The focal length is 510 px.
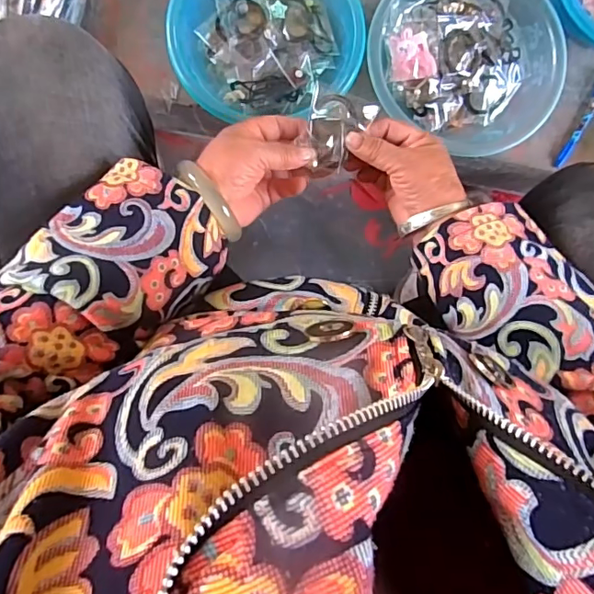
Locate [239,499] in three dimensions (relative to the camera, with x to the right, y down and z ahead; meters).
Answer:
(-0.015, 0.052, 0.144)

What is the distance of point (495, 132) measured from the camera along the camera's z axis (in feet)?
2.087

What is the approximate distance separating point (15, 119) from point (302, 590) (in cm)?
35.3

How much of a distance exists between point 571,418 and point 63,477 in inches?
8.71

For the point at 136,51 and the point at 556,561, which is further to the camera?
the point at 136,51

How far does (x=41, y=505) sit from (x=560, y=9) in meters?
0.724

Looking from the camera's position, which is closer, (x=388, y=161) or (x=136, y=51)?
(x=388, y=161)

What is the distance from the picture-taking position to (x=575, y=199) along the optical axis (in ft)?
1.443

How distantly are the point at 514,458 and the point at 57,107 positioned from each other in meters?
0.364

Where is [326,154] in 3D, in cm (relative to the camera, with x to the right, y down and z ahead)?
(2.6, -12.5, 43.1)

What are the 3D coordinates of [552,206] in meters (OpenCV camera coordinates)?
(0.236, -0.086, 0.464)

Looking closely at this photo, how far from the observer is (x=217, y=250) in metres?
0.390

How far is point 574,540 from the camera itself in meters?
0.149

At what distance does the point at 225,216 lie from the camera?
0.388 meters

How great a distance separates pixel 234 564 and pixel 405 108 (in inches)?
23.36

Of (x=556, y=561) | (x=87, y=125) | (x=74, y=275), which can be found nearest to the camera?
(x=556, y=561)

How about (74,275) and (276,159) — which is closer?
(74,275)

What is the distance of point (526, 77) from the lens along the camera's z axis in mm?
630

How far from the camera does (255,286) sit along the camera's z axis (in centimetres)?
37.9

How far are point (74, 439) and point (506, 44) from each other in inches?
25.78

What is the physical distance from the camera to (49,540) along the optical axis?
182 millimetres

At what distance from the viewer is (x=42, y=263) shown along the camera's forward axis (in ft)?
1.087

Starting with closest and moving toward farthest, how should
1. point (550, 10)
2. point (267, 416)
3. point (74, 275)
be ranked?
point (267, 416) < point (74, 275) < point (550, 10)
